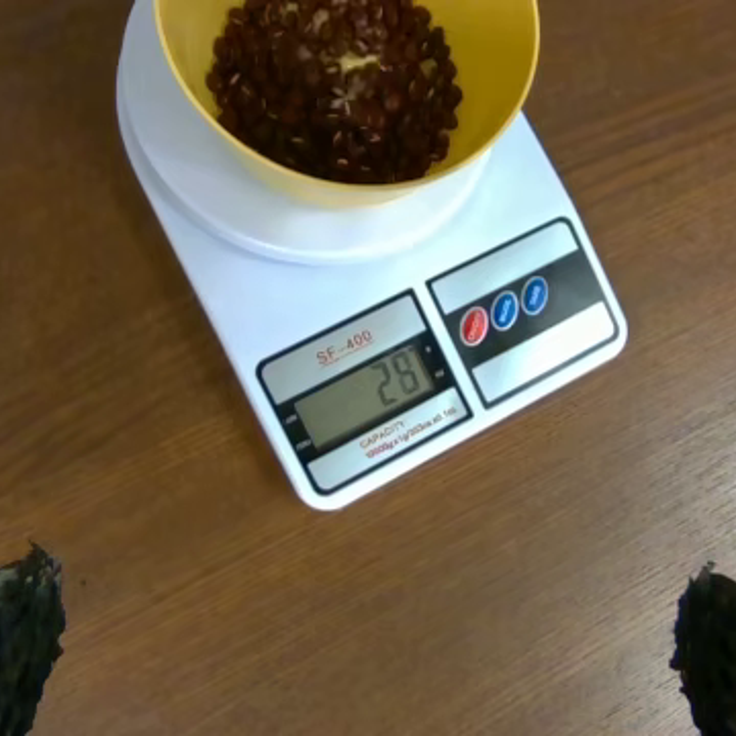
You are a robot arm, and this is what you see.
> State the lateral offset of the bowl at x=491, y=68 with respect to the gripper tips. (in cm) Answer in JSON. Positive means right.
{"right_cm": 3.9}
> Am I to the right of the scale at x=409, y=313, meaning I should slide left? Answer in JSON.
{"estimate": false}
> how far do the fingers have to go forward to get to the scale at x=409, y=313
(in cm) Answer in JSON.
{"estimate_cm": 17.0}
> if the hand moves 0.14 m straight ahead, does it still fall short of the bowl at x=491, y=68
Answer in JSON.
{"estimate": true}
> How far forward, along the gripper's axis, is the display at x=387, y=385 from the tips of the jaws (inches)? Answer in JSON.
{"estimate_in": 6.1}
